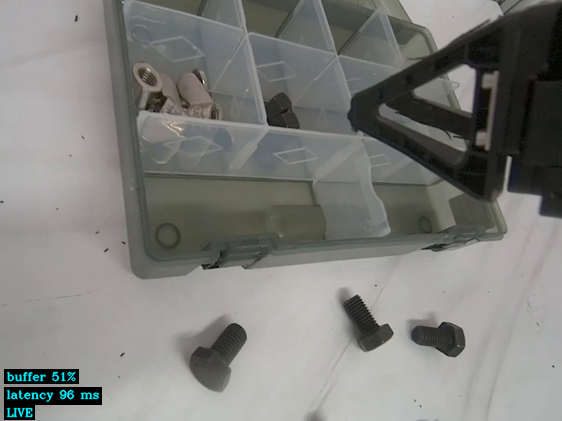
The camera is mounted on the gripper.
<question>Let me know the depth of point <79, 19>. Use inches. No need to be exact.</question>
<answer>9</answer>
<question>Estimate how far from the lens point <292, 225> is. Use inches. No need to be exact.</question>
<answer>11</answer>
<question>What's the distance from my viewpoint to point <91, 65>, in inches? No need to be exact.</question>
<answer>9</answer>
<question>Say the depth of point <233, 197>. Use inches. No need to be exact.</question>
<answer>10</answer>
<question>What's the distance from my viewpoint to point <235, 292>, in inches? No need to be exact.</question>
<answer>9</answer>
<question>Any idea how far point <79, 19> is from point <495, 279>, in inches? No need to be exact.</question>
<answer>16</answer>
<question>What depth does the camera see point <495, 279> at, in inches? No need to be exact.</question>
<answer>15</answer>
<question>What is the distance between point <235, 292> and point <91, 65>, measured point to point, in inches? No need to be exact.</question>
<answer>7</answer>
